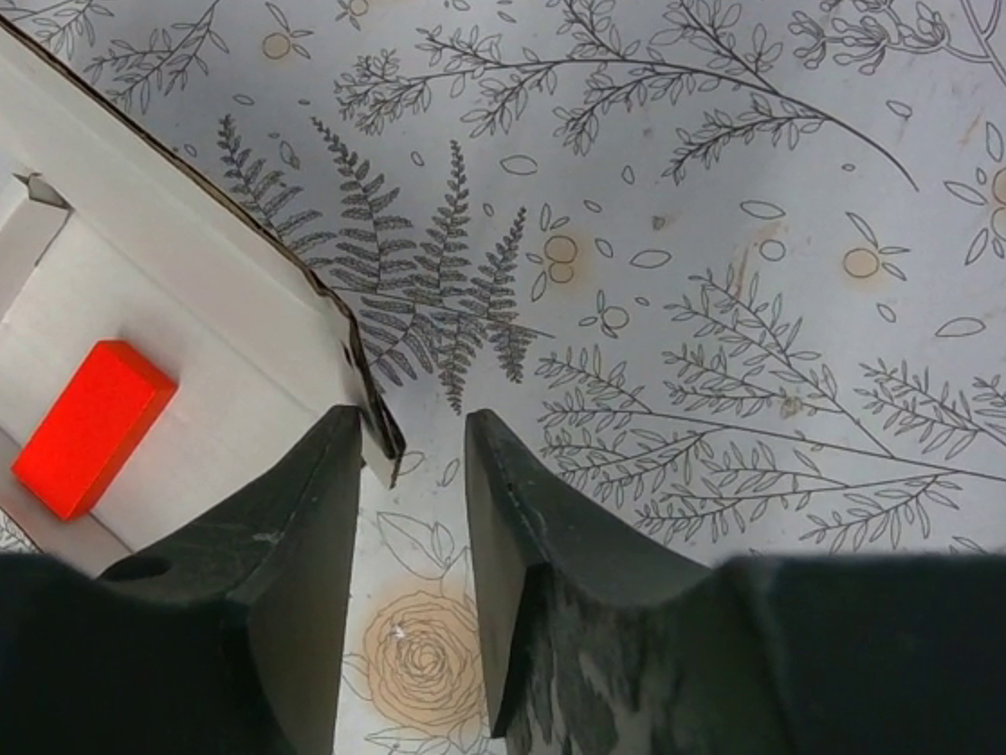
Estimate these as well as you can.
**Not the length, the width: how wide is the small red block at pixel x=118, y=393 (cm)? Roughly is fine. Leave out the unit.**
3

